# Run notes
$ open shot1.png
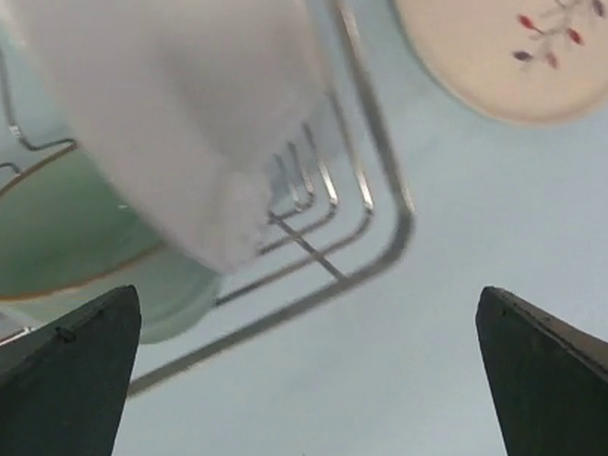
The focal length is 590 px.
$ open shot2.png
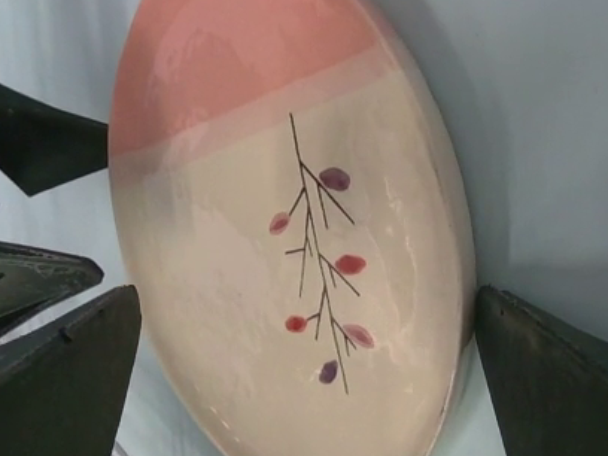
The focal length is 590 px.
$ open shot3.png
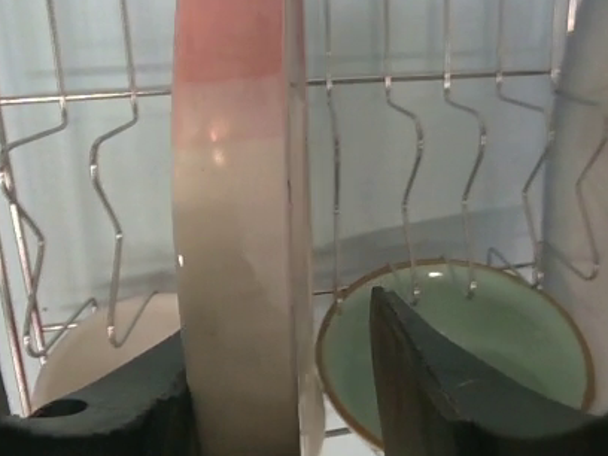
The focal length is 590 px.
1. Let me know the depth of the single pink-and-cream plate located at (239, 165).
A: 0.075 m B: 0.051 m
A
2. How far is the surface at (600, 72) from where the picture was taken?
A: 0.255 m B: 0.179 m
A
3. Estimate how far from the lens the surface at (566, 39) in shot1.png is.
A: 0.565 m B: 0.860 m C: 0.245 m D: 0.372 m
D
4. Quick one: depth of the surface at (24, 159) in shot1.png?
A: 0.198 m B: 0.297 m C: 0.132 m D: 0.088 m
B
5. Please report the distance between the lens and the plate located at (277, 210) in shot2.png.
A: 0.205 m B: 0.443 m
A
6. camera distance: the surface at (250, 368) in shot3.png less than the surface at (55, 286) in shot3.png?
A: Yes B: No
A
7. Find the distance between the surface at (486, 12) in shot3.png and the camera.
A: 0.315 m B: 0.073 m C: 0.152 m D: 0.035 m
A
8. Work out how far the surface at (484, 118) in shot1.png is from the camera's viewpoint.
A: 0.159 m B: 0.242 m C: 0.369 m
C
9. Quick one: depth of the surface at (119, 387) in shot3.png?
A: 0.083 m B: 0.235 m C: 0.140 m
A
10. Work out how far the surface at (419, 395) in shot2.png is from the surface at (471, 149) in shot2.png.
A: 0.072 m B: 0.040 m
A
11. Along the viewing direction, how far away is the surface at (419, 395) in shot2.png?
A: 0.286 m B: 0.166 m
B
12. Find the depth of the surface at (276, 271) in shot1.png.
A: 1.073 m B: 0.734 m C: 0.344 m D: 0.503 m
C
